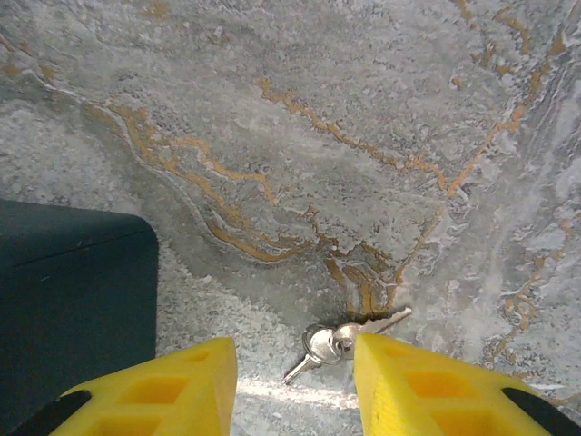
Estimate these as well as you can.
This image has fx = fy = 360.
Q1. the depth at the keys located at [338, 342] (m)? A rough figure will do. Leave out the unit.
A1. 0.13

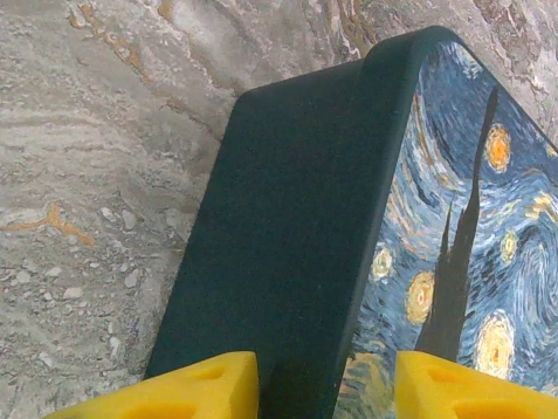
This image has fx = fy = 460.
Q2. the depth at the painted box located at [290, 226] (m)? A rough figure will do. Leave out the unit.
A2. 0.11

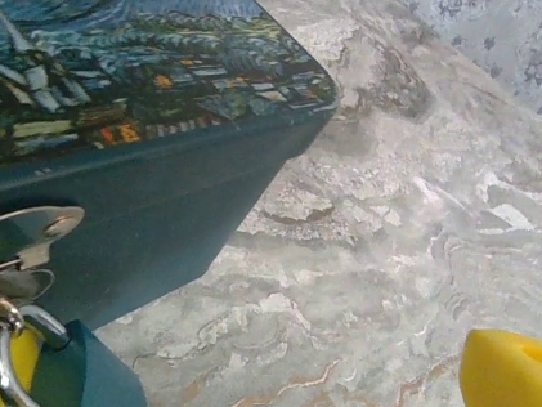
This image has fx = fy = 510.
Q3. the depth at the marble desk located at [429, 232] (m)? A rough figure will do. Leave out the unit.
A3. 0.25

